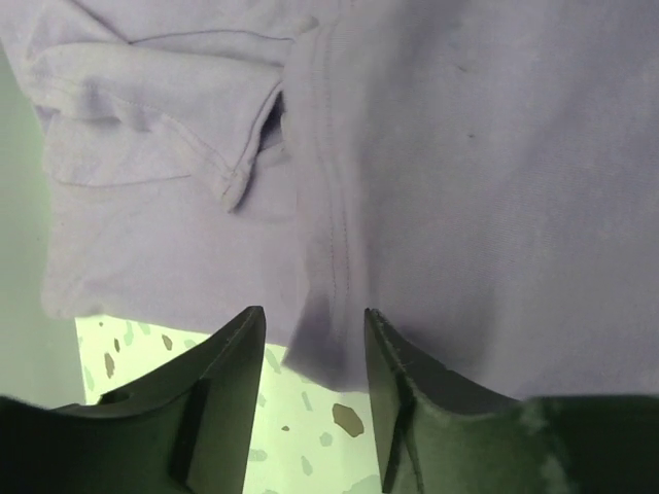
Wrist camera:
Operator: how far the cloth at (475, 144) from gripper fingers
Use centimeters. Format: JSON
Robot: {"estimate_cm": 8}
